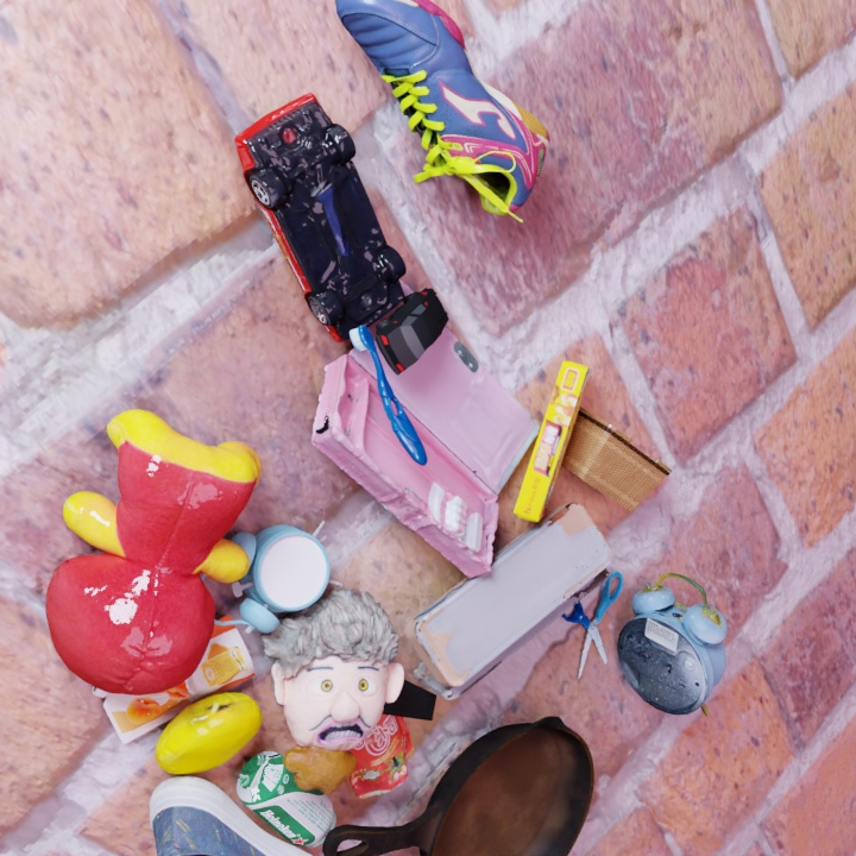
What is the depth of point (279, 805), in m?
0.960
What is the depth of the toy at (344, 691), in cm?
94.0
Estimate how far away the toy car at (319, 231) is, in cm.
85.3
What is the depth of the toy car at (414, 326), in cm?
90.9
